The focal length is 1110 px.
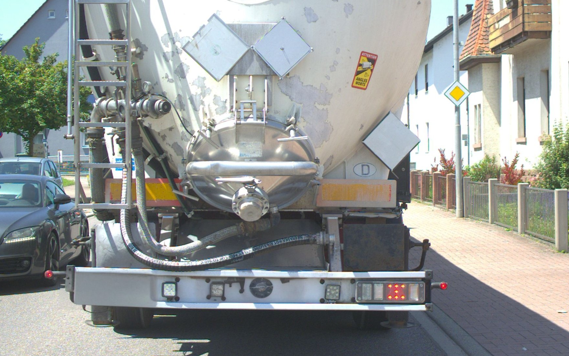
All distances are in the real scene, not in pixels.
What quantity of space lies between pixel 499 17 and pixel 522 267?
70.5ft

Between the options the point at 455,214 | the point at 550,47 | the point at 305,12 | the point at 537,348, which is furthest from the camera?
the point at 550,47

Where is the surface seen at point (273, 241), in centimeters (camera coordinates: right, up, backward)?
(-8, -43, -767)

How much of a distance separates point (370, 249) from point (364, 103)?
0.95 metres

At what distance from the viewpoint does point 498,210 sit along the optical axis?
70.1ft

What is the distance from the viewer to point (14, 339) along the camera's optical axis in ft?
30.7

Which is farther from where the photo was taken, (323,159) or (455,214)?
(455,214)

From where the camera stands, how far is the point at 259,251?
24.4ft

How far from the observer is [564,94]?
27.6 metres

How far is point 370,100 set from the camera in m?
7.38

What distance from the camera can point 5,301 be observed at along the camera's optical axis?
39.6ft

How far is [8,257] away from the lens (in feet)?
42.5

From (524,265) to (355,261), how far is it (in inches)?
321

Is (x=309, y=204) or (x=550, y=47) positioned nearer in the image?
(x=309, y=204)

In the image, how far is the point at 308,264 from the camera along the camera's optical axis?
299 inches

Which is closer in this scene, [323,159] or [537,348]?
[323,159]

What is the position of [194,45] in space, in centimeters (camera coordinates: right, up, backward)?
(-56, 82, -696)

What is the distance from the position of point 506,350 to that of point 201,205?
2875 millimetres

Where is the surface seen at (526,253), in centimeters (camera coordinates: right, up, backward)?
(350, -109, -1612)

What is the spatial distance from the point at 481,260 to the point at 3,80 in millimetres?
19699

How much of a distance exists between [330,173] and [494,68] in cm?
2797

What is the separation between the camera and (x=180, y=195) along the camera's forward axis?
298 inches

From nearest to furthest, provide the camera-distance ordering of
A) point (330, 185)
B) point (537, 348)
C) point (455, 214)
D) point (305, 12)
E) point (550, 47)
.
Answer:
point (305, 12)
point (330, 185)
point (537, 348)
point (455, 214)
point (550, 47)
